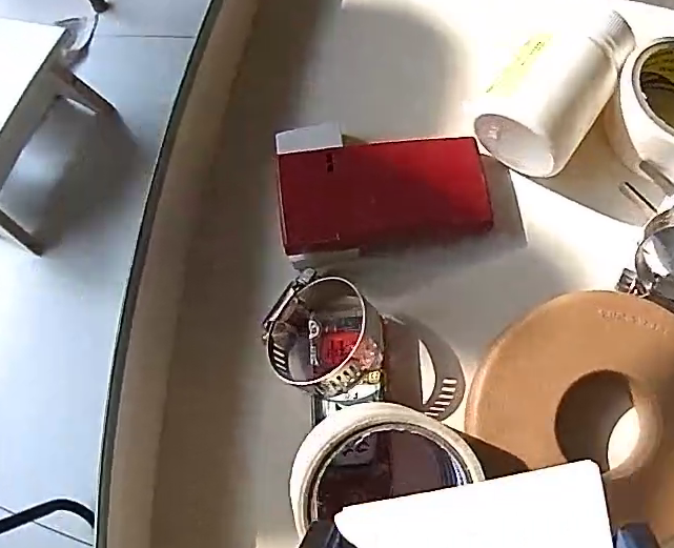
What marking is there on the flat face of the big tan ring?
It has faint raised or pressed lettering near its upper edge.
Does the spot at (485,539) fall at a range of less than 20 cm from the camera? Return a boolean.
True
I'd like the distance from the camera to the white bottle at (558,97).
I'd estimate 19.0 cm.
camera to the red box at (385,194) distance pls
It's roughly 20.6 cm from the lens.
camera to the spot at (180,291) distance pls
It's about 22.9 cm away.
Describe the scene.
Several items lie on a pale tabletop in strong sunlight, including a red box, a white bottle, metal hose clamps and some ring-shaped rolls. Part of a white gripper shows at the bottom. On the left, past the table's edge, is a light floor with part of another piece of furniture.
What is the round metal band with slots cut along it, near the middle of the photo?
A metal hose clamp
